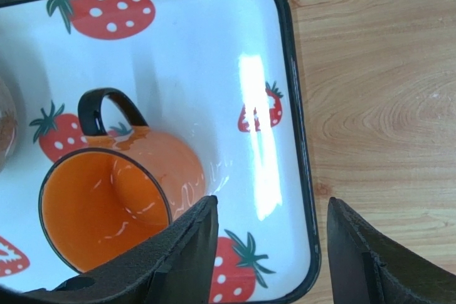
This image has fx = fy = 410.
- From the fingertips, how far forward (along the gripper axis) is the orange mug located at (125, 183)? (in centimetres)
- 11.1 cm
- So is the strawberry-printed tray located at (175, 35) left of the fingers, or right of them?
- Left
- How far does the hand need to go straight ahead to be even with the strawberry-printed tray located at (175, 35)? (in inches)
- 7.2 in
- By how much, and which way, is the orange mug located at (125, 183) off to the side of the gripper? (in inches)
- 4.7 in to the left
